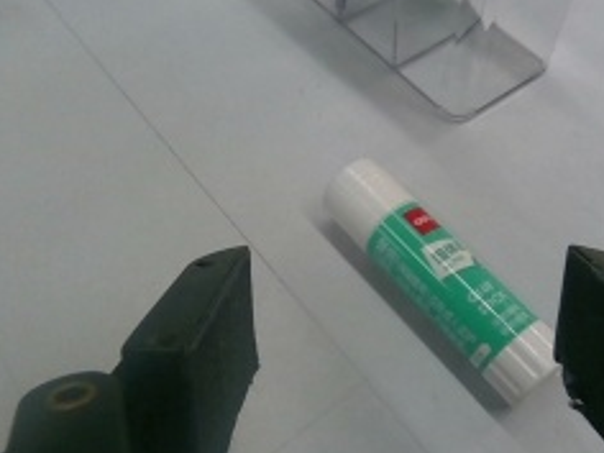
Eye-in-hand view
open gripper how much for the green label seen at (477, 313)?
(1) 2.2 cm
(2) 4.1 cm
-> (1) 2.2 cm
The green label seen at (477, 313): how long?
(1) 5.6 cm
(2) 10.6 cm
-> (1) 5.6 cm
